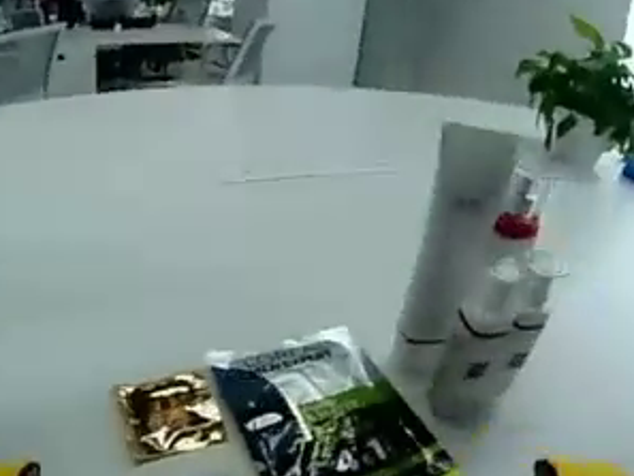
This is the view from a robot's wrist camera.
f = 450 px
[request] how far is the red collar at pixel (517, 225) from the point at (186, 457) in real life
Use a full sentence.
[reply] The actual distance between the point at (186, 457) and the red collar at pixel (517, 225) is close to 26.0 centimeters.
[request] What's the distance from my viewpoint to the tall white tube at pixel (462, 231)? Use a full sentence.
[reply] The distance from the camera to the tall white tube at pixel (462, 231) comes out to 27.0 centimeters.
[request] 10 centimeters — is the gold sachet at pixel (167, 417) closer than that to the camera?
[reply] no
